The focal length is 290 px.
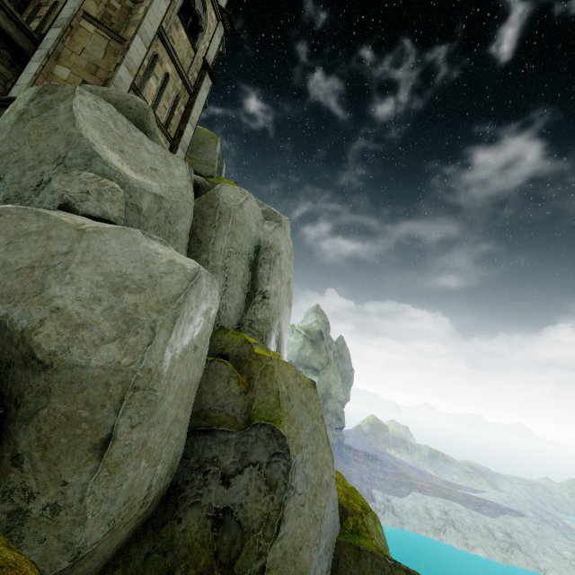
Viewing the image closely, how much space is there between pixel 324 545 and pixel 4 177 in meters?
12.2

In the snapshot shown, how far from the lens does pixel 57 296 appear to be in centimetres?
424

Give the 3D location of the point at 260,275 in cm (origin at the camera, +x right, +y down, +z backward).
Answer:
(-124, -55, -1302)

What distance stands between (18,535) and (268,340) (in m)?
9.23

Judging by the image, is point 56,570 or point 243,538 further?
point 243,538

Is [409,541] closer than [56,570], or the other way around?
[56,570]

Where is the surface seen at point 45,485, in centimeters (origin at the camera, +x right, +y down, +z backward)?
(-320, 262, -380)

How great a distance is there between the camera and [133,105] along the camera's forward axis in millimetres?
9539

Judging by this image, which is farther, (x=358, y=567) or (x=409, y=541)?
(x=409, y=541)

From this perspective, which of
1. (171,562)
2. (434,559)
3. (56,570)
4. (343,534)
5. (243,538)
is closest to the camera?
(56,570)

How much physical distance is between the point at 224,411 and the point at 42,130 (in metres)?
8.27

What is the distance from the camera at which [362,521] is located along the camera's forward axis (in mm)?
9477

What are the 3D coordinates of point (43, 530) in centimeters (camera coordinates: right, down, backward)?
(-315, 314, -371)

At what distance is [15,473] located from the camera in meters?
3.75

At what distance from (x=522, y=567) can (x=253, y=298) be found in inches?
1927

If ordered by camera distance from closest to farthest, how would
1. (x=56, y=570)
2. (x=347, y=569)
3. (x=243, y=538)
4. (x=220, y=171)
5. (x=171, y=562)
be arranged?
(x=56, y=570) < (x=171, y=562) < (x=243, y=538) < (x=347, y=569) < (x=220, y=171)

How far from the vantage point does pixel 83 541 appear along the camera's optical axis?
390 cm

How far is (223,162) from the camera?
870 inches

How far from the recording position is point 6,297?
4.27 meters

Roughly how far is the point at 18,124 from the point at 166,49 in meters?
10.1

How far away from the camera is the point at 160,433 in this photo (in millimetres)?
5066

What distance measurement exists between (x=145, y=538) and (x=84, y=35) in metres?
16.1

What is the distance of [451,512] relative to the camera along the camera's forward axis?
40406 millimetres
